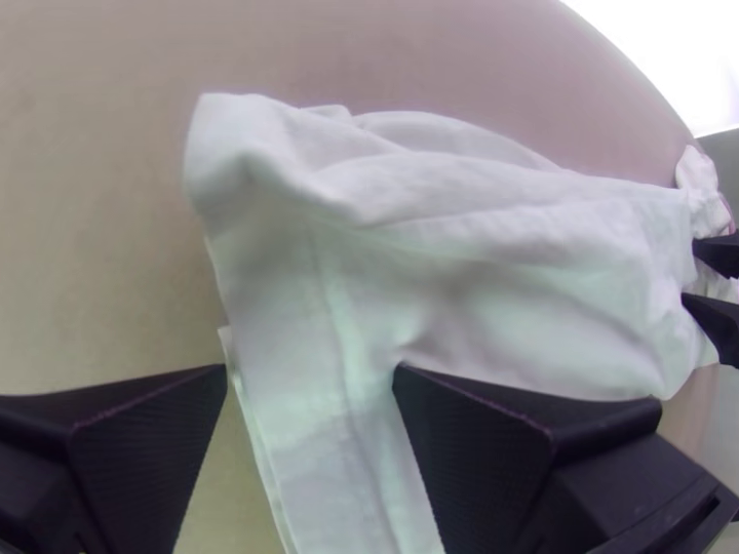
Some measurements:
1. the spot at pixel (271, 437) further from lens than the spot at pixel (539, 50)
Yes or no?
No
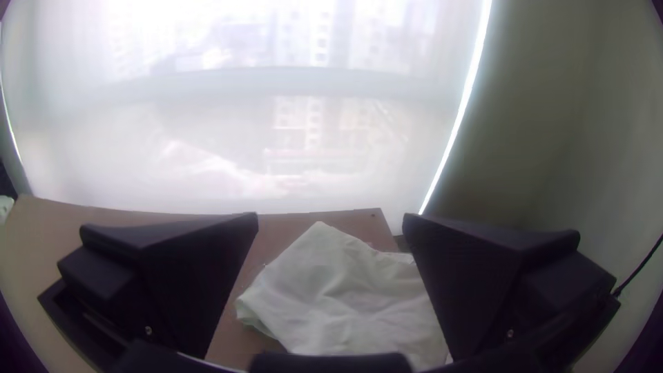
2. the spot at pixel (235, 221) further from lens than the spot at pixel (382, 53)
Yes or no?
No
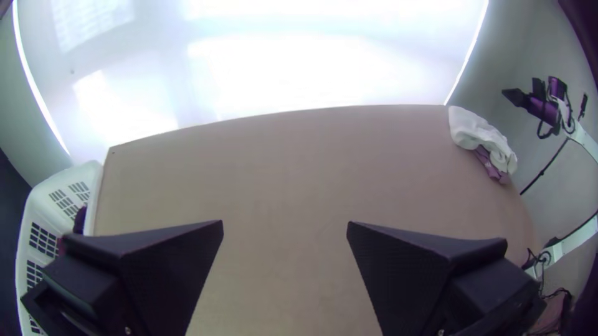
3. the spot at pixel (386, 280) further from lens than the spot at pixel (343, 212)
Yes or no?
No
